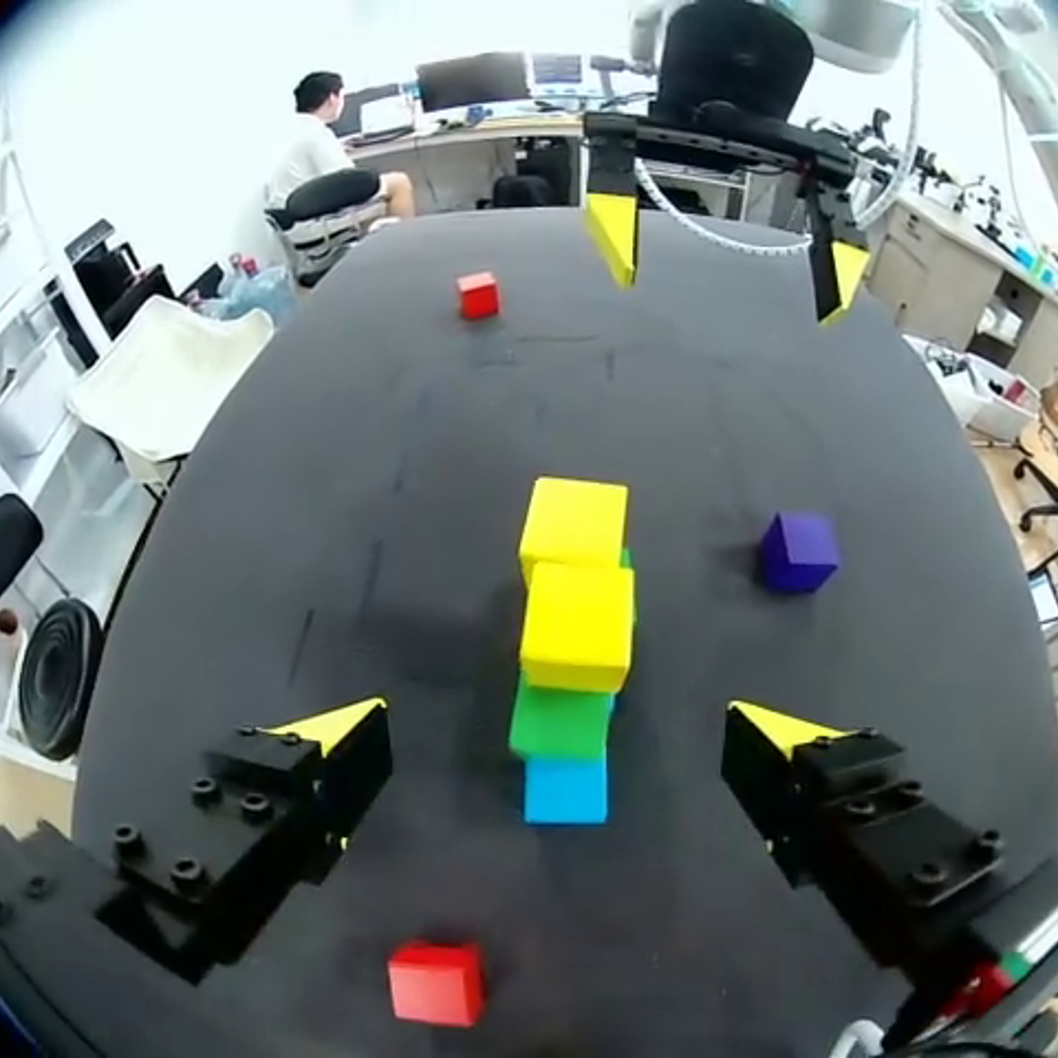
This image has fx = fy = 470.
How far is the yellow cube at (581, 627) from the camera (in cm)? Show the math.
Real span ≈ 3.0 cm
Endpoints: (524, 623), (632, 631)
Apparent span = √((632 − 524)² + (631 − 623)²) = 108 px
Depth = focal length × real span ÷ apparent span = 470 × 3.0 ÷ 108 = 13.1 cm
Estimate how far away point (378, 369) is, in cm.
34.1
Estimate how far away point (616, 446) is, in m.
0.28
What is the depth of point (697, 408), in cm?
30.2
